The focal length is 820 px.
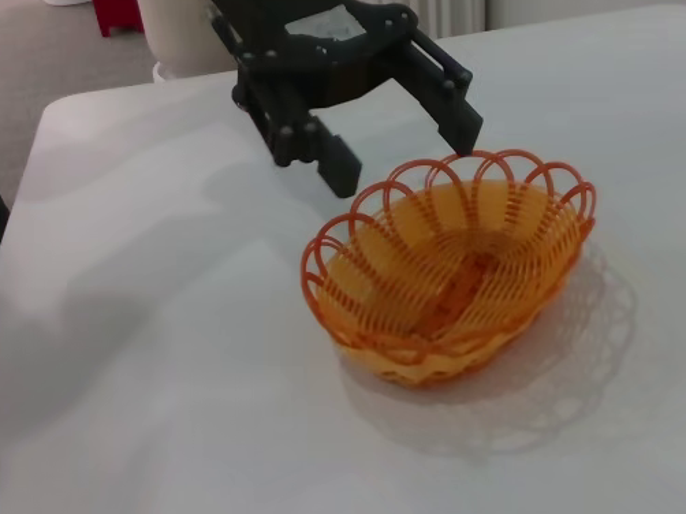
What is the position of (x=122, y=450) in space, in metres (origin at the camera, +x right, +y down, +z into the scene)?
(-0.098, 0.086, 0.371)

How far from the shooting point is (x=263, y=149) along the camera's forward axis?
0.61 m

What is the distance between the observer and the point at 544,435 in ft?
1.15

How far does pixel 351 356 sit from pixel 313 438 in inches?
1.65

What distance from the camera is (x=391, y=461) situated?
0.35 meters

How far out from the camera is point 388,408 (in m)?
0.37

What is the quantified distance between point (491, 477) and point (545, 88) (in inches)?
15.77

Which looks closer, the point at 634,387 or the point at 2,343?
the point at 634,387

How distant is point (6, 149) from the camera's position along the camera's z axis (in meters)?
2.27

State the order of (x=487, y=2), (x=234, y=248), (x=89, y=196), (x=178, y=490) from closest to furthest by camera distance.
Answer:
(x=178, y=490) → (x=234, y=248) → (x=89, y=196) → (x=487, y=2)

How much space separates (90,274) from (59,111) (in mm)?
276

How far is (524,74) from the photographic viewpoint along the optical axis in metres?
0.68

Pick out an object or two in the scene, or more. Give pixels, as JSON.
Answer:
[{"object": "basket", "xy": [461, 332]}]

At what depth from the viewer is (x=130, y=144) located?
2.117 ft

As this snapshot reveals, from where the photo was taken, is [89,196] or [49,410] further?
[89,196]

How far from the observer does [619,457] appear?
33.6cm

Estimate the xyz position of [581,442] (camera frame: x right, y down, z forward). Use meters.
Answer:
(0.100, 0.077, 0.345)

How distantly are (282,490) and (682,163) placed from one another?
344 millimetres
